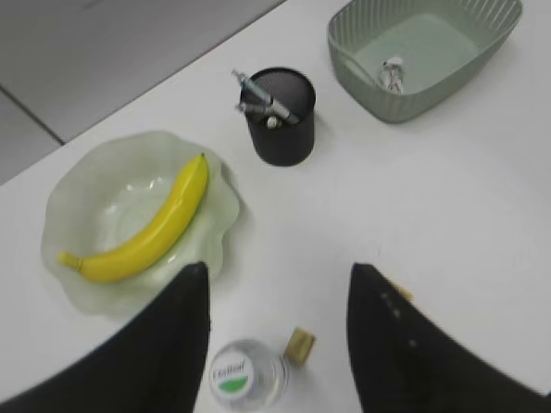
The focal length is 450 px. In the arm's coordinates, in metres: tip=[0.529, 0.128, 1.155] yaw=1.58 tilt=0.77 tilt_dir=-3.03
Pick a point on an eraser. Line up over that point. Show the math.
Eraser: at (297, 343)
Going straight down, the gripper lands at: (306, 350)
Gap right in the image ≈ -0.009 m
Gap up in the image ≈ 0.007 m
Image right, in the arm's axes = (cos(yaw), sin(yaw)) = (cos(1.58), sin(1.58)) = (-0.009, 1.000)
Image up, in the arm's axes = (-sin(yaw), cos(yaw)) = (-1.000, -0.009)
Move = gap right × image right + gap up × image up = -0.009 × (-0.009, 1.000) + 0.007 × (-1.000, -0.009) = (-0.007, -0.009) m
New position = tip + move = (0.529, 0.128) + (-0.007, -0.009) = (0.522, 0.119) m
Length of the move = √((-0.007)² + (-0.009)²) = 0.011 m
Lined up already (within 0.02 m)? 0.011 < 0.02, so yes
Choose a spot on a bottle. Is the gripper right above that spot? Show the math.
Bottle: at (237, 376)
Going straight down, the gripper lands at: (306, 350)
Gap right in the image ≈ -0.044 m
Gap up in the image ≈ -0.021 m
Image right, in the arm's axes = (cos(yaw), sin(yaw)) = (cos(1.58), sin(1.58)) = (-0.009, 1.000)
Image up, in the arm's axes = (-sin(yaw), cos(yaw)) = (-1.000, -0.009)
Move = gap right × image right + gap up × image up = -0.044 × (-0.009, 1.000) + (-0.021) × (-1.000, -0.009) = (0.021, -0.044) m
New position = tip + move = (0.529, 0.128) + (0.021, -0.044) = (0.550, 0.084) m
Length of the move = √(0.021² + (-0.044)²) = 0.049 m
Lined up (within 0.02 m)? 0.049 ≥ 0.02, so no
